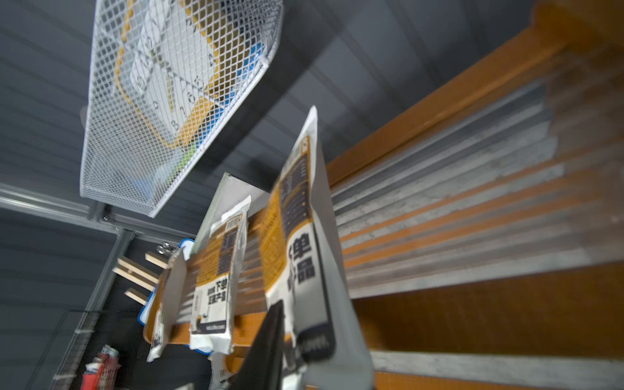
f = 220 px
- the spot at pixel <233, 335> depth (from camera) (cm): 17.0
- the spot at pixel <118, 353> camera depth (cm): 53.7
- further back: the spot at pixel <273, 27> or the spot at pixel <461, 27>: spot at pixel <461, 27>
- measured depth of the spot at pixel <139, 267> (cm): 51.7
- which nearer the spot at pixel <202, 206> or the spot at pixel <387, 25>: spot at pixel <387, 25>
